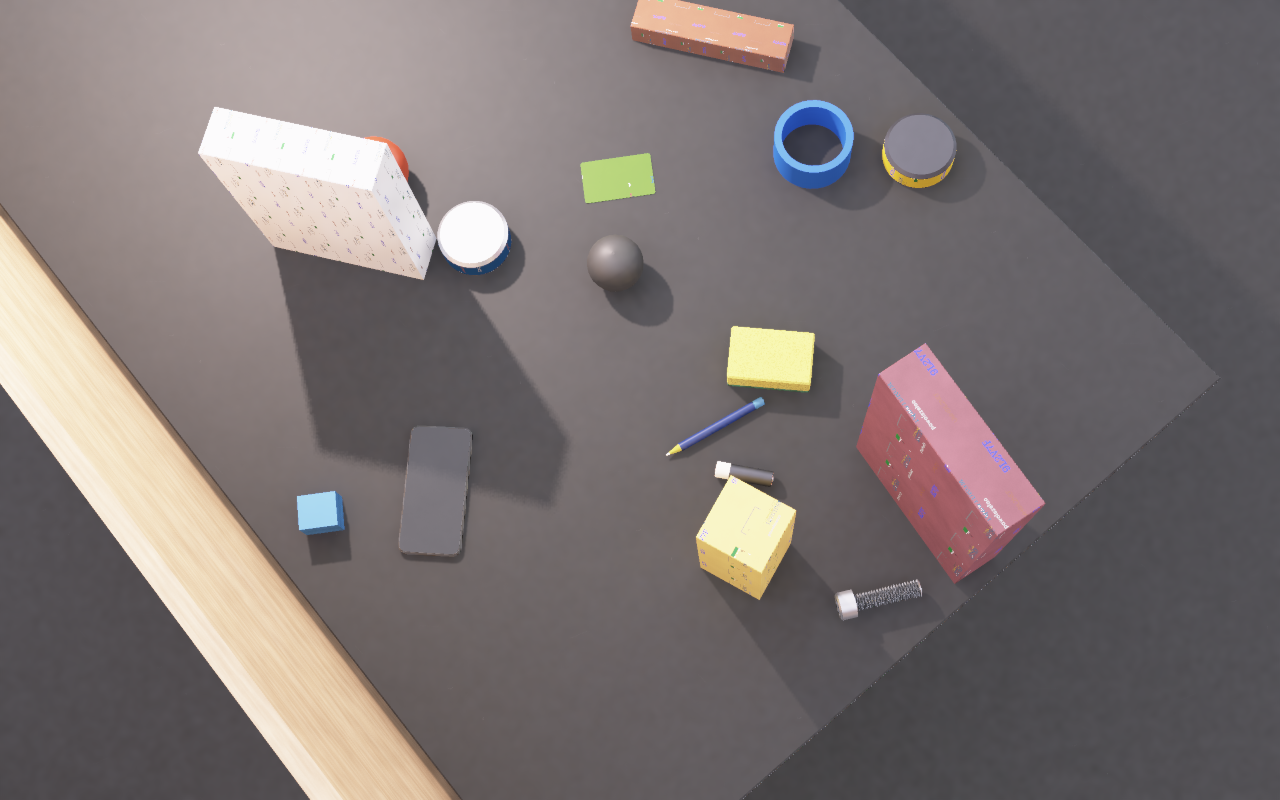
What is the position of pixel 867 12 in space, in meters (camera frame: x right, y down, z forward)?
(0.426, -0.725, 2.875)

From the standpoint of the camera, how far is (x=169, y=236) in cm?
188.7

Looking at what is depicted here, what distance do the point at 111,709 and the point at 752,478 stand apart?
55.88 inches

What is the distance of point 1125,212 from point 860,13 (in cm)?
61.3

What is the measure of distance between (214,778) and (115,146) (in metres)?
1.155

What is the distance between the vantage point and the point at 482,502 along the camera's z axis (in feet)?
5.816

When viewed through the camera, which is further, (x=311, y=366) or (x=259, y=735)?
(x=259, y=735)

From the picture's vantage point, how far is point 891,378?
1472mm

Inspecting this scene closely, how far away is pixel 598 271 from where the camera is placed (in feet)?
5.841

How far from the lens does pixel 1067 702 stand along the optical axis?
99.22 inches

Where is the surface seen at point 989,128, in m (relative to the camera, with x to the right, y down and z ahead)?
(0.636, -0.494, 2.797)

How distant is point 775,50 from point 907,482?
1.882 ft

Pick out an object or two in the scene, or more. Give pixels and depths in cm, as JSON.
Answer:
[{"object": "card", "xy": [617, 178], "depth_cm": 186.8}, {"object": "can", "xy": [919, 150], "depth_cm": 181.6}]

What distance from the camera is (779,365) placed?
1.756 meters

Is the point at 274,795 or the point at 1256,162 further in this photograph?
the point at 1256,162

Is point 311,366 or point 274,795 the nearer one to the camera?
point 311,366

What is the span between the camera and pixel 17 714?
103.37 inches

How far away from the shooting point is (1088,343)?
69.96 inches
